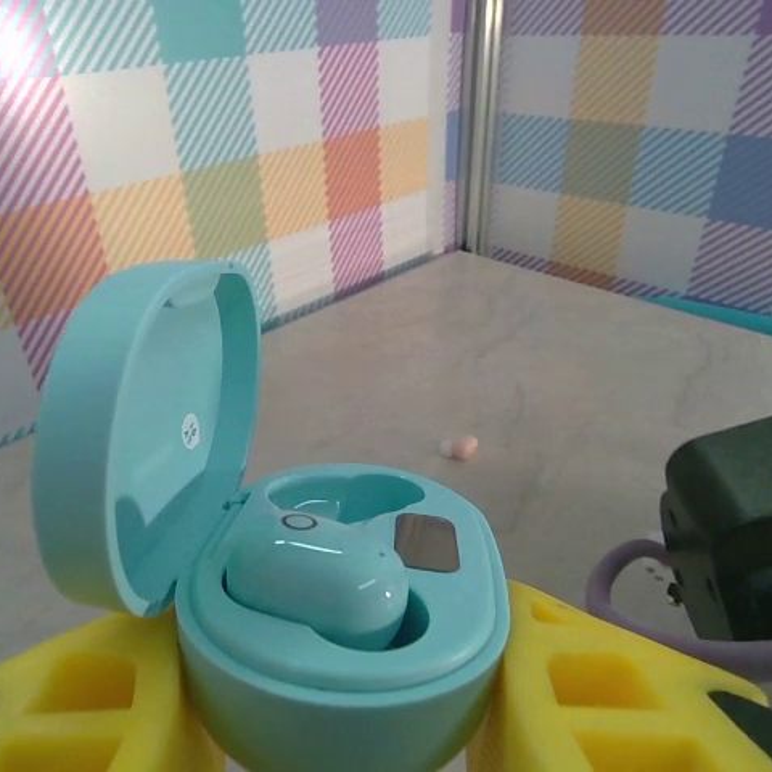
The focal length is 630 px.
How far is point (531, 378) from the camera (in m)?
0.554
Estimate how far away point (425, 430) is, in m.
0.496
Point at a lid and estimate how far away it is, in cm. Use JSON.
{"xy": [148, 443], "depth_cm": 8.6}
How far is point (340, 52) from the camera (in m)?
0.648
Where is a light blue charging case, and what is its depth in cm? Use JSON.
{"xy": [341, 671], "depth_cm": 5.8}
